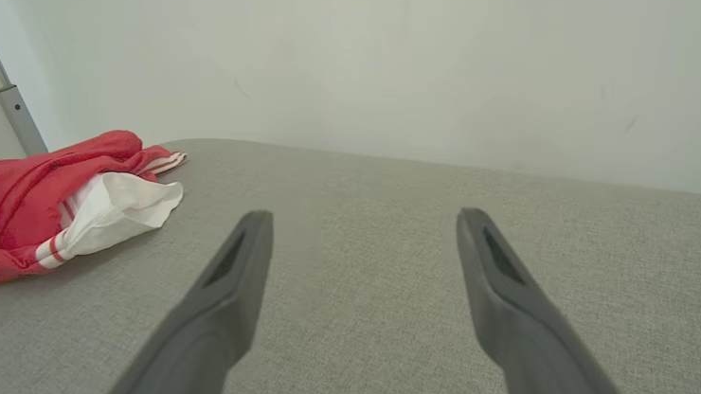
(1) the depth at the point at (496, 6) (millimetres)? Reply in plain English.
Solution: Close to 481 mm.
(2) Tell me which of the point at (167, 124) and the point at (582, 248) is more distant from the lens. Reply in plain English.
Solution: The point at (167, 124).
(3) Distance to the point at (300, 101) exceeds distance to the point at (478, 74) by how much (millimetres)? Reply in plain English.
Solution: It's 152 mm farther away.
(4) Estimate the distance from the camera to the point at (332, 272). Give it in millimetres. Reply in plain English.
Solution: I'd say 306 mm.
